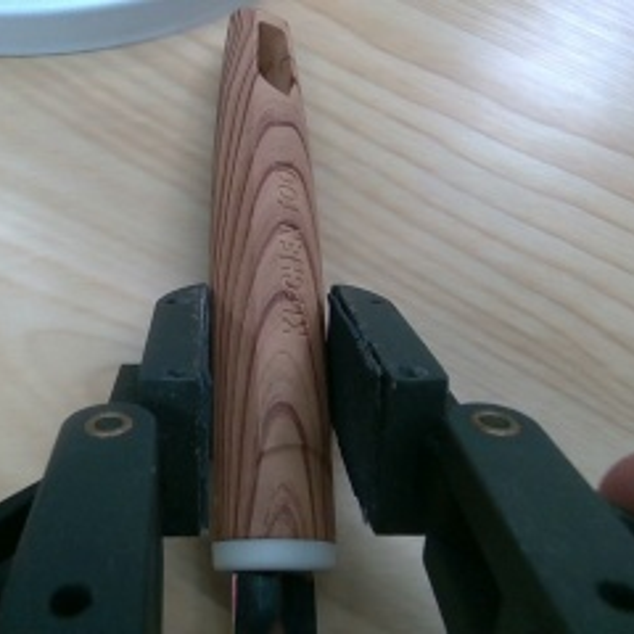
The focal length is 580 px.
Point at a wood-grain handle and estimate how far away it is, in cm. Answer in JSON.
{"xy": [270, 508], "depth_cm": 7.7}
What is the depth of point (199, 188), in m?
0.130
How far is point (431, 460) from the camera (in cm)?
7.2
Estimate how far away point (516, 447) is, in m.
0.064
